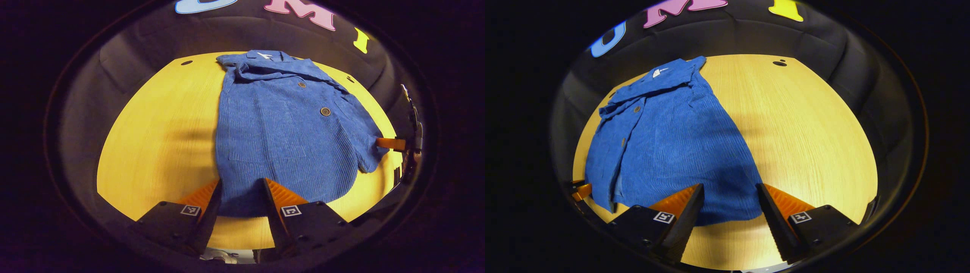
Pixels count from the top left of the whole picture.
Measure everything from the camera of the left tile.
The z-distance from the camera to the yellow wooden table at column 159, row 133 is 17.4 cm.
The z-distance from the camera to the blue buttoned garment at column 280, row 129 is 17.3 cm.
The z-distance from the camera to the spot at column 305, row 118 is 18.7 cm.
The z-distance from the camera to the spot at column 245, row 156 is 15.1 cm.
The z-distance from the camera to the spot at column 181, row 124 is 18.1 cm.
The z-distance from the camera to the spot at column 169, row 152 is 15.6 cm.
